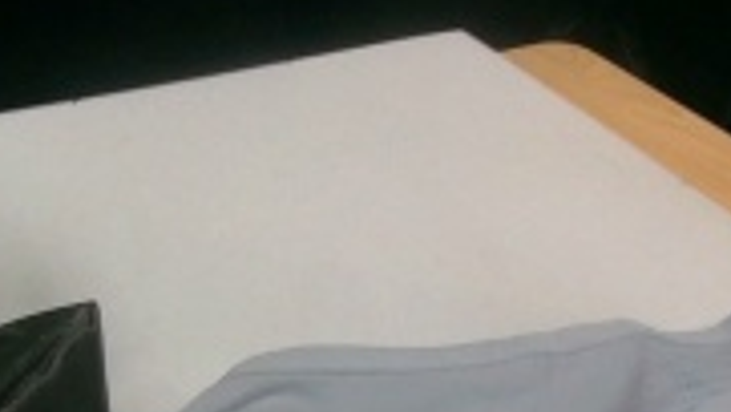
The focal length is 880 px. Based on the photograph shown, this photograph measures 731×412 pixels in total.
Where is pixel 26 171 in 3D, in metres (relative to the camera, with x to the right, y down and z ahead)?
(-0.158, -0.015, 0.417)

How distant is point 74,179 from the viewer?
414mm

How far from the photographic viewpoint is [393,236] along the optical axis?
0.394m

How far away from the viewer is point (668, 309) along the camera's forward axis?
1.185 feet

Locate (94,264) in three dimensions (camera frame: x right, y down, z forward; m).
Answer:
(-0.111, 0.025, 0.363)

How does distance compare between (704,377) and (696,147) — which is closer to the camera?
(704,377)

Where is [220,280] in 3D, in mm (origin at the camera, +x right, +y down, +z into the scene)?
(-59, 31, 359)

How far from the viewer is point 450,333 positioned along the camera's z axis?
0.341 meters

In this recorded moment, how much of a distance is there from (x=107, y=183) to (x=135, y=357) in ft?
0.394

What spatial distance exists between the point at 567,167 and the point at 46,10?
51.2 centimetres

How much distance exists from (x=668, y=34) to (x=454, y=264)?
1.246 metres

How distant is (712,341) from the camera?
0.978 feet

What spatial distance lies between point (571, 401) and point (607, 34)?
132.6 centimetres

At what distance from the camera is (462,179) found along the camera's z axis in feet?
1.432

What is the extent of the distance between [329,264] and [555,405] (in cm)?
14.5

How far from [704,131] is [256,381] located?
0.379 metres

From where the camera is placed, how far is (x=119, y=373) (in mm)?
312

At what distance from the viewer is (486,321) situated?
1.141 ft

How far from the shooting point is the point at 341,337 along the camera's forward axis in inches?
13.19
